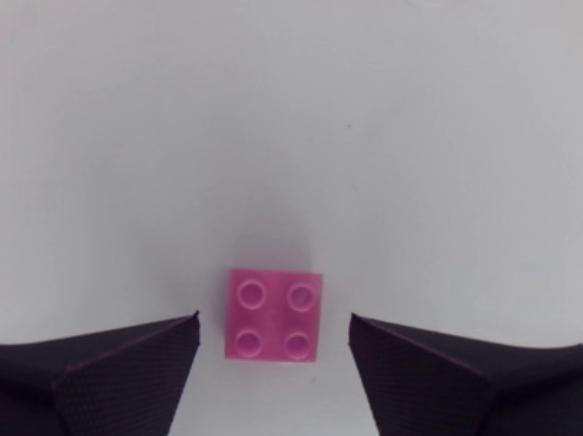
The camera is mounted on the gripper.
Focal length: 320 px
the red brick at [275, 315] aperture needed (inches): 1.2
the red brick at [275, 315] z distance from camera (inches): 4.1
